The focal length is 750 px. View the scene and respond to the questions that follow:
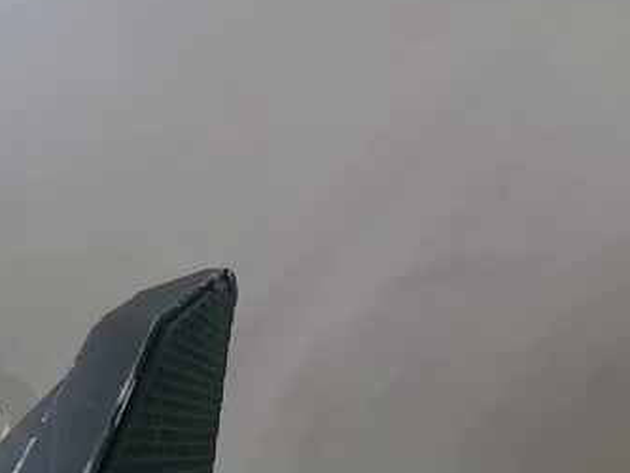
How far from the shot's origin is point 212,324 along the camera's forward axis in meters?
0.094

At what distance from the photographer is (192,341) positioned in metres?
0.085

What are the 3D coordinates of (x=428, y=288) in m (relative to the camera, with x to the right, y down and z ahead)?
(0.026, 0.012, 0.170)

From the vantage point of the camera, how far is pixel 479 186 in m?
0.187

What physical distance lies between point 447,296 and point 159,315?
0.098 meters

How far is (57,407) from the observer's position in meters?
0.069

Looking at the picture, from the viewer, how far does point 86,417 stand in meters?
0.067

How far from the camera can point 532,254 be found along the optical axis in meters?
0.168

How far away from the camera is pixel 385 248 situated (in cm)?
18.2

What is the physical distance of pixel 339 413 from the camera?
15.6 centimetres

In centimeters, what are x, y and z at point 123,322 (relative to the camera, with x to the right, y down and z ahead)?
(-2.0, 0.9, 8.1)

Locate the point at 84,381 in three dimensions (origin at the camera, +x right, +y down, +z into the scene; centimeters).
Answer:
(-2.1, 1.3, 7.2)

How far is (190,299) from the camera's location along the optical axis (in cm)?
8.9
